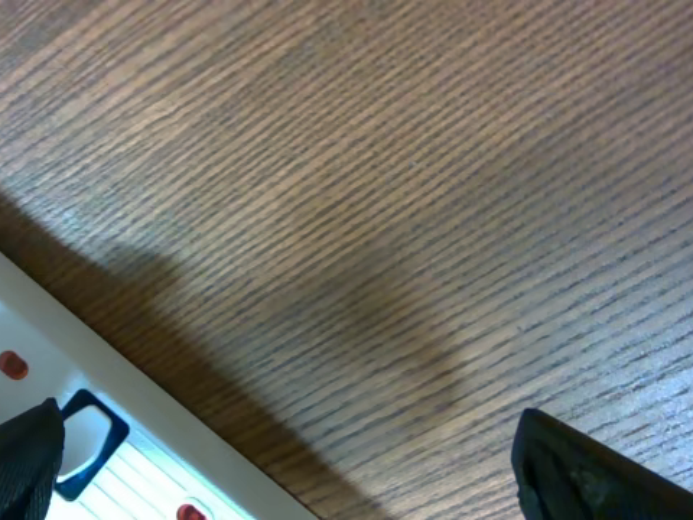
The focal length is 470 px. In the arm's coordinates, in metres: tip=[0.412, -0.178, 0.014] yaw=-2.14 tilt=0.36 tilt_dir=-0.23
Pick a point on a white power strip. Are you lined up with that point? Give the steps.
White power strip: pixel (172, 468)
Spot straight below the gripper: (300, 388)
Error right in the picture ≈ -0.027 m
Error up in the picture ≈ -0.012 m
Picture right, in the arm's axes = (cos(yaw), sin(yaw)) = (cos(-2.14), sin(-2.14)) = (-0.539, -0.842)
Picture up, in the arm's axes = (-sin(yaw), cos(yaw)) = (0.842, -0.539)
Move = error right × picture right + error up × picture up = -0.027 × (-0.539, -0.842) + (-0.012) × (0.842, -0.539) = (0.004, 0.029) m
Goal = tip + move = (0.412, -0.178) + (0.004, 0.029) = (0.416, -0.149) m
Distance to move = √(0.004² + 0.029²) = 0.029 m
Lined up (within 0.02 m)? 0.029 ≥ 0.02, so no
